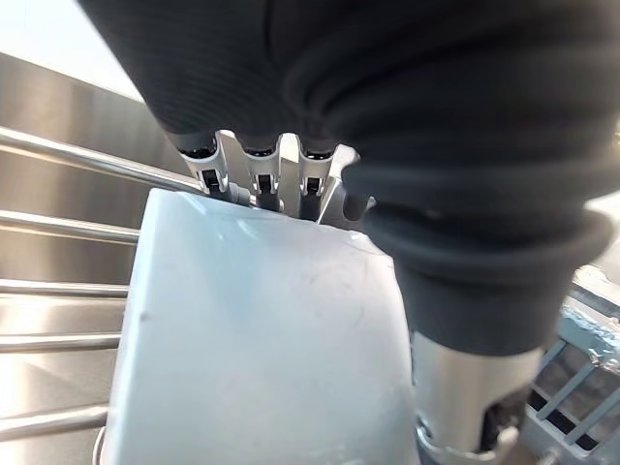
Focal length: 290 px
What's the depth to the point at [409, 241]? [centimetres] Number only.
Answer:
6.2
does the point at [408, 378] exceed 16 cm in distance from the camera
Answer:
nope
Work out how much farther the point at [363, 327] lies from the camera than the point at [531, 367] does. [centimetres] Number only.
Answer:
3.3
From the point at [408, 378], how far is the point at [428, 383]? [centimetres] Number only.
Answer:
2.6
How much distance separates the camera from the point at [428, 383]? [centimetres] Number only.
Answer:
7.2
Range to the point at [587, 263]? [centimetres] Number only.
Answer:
5.7
